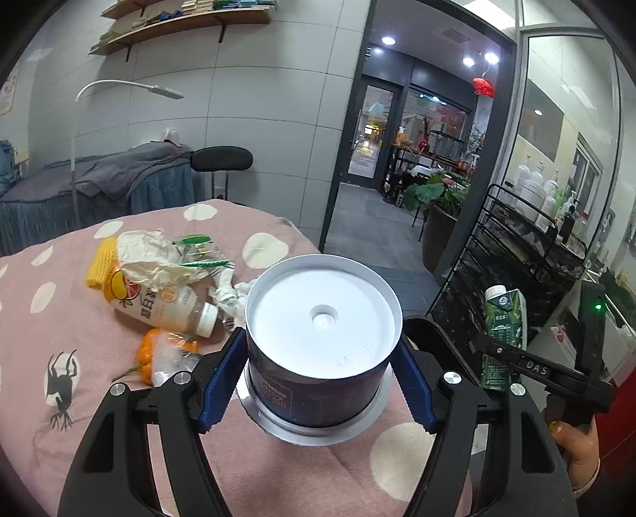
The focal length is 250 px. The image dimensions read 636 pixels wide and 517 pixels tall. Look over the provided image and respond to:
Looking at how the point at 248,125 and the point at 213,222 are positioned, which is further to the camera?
the point at 248,125

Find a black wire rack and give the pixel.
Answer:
(528, 247)

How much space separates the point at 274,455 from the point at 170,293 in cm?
18.6

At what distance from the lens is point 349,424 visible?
0.313 feet

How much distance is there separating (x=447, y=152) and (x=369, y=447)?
15.855ft

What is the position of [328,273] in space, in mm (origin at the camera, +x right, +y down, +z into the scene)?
(4, 3, 113)

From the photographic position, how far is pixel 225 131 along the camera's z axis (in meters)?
1.09

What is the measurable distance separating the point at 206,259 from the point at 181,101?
1.29m

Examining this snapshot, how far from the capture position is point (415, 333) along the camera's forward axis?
0.57 m

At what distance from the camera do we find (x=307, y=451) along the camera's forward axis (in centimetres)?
13.9

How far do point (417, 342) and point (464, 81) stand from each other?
504.1 centimetres

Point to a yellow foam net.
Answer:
[101, 262]

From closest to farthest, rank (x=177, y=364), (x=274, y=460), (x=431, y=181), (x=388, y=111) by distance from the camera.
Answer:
(x=274, y=460) < (x=177, y=364) < (x=431, y=181) < (x=388, y=111)

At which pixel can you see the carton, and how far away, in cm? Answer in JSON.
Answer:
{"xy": [503, 338], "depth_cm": 19.4}

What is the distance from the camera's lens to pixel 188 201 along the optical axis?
40.12 inches

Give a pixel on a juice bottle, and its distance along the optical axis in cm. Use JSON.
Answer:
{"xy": [158, 302], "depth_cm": 21.2}

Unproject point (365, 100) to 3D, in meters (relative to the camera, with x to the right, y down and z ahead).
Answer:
(0.787, -2.875, 3.455)

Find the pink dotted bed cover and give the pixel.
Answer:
(59, 318)

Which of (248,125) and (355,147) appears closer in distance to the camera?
(248,125)

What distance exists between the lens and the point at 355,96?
1.01m

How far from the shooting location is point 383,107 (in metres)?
3.51

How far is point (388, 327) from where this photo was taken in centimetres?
9.4

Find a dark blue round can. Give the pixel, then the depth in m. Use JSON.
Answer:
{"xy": [322, 318], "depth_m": 0.093}
